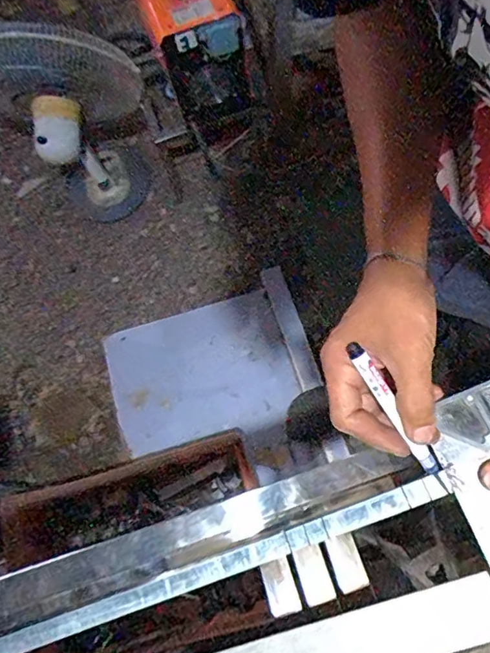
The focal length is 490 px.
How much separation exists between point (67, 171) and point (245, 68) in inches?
26.70

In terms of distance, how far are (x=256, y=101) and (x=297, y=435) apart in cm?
93.3

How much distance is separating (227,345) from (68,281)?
1.701 ft

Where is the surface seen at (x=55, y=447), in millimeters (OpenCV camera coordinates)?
(-484, 309, 1292)

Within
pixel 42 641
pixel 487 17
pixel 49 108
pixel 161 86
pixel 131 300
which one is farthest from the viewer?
pixel 161 86

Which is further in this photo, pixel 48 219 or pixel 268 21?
pixel 48 219

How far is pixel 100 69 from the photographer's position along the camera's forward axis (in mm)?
1255

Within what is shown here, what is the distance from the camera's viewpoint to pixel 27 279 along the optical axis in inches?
57.52

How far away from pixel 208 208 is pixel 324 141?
1.376ft

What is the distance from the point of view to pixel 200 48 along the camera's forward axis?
3.663 feet

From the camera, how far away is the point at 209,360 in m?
1.355

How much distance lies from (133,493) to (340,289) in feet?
2.626

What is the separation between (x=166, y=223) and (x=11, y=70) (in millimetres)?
594

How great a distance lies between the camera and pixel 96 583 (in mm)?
419

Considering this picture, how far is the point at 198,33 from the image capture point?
3.599 ft

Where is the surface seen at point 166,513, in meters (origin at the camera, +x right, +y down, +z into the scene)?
(-0.185, 0.441, 1.196)

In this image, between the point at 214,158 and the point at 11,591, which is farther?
the point at 214,158

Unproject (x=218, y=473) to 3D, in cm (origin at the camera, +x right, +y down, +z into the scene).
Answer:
(-6.2, 35.5, 121.9)

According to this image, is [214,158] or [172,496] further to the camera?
[214,158]

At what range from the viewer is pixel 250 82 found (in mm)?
1302

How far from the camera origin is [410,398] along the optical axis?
0.318 meters

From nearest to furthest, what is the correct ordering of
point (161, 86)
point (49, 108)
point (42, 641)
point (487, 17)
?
1. point (487, 17)
2. point (42, 641)
3. point (49, 108)
4. point (161, 86)

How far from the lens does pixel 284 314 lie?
142.3cm
